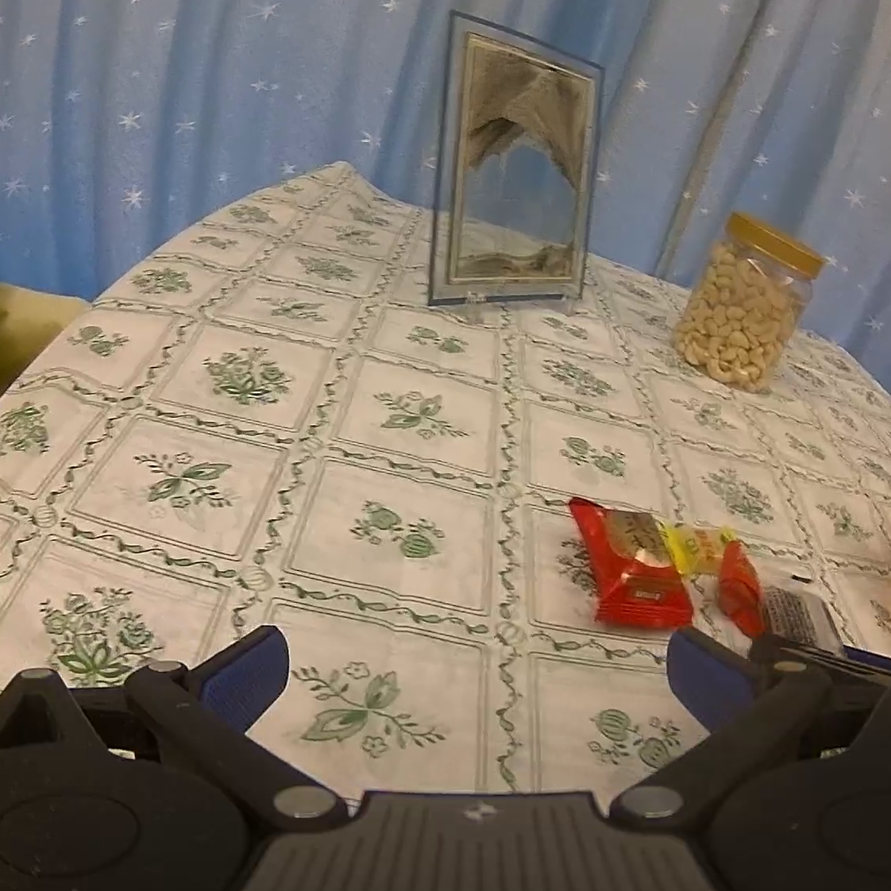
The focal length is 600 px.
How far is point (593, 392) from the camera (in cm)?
39.0
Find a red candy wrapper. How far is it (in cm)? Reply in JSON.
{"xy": [642, 589], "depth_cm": 23.6}
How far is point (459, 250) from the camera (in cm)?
39.7
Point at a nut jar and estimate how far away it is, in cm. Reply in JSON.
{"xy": [752, 295], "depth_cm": 43.4}
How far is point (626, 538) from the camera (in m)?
0.246
